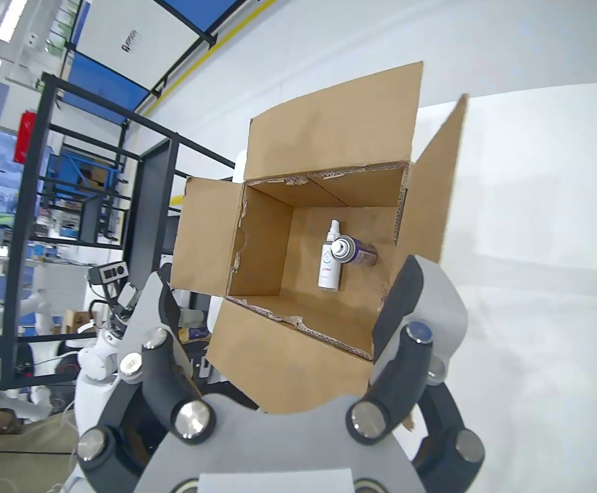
Question: What's the distance to the spot at x=262, y=357 from the camera position, in cm?
Answer: ~34.7 cm

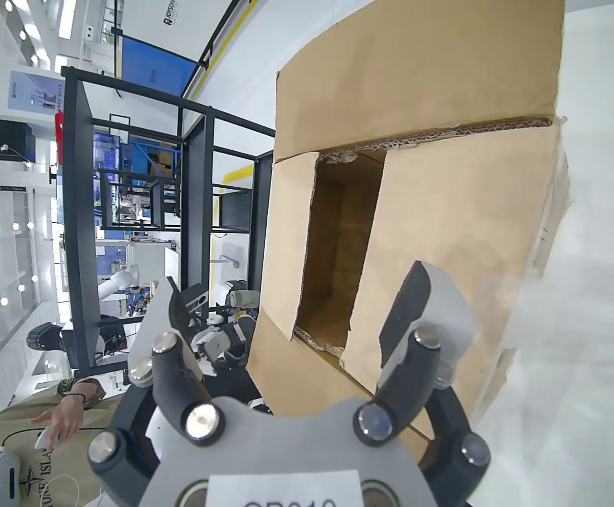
Question: What's the distance to the spot at x=332, y=98 from the camera position, in cm?
Answer: ~24.0 cm

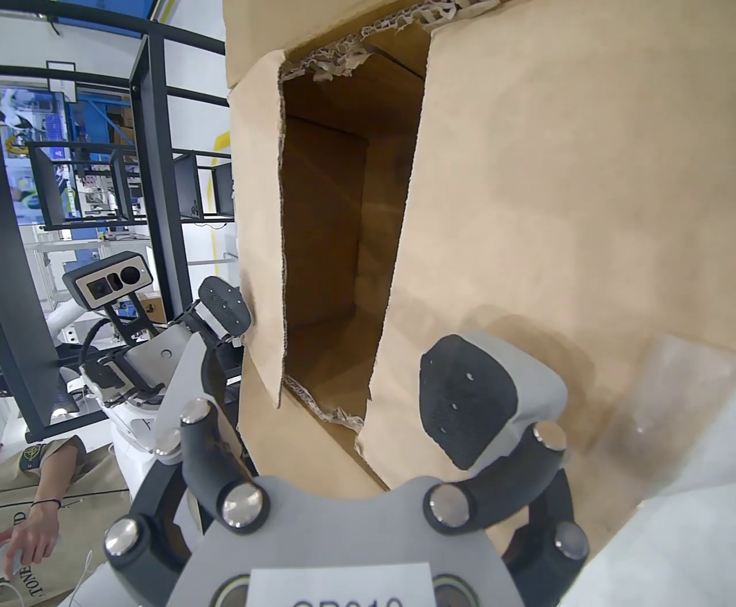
Question: What's the distance to the spot at x=371, y=291 from the camera position, in cm?
Answer: ~36.4 cm

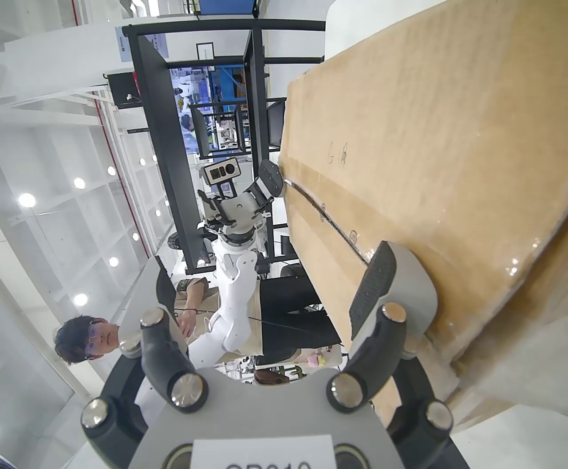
Question: What's the distance to the spot at x=299, y=104 from the camera position, in cm?
Answer: ~24.1 cm

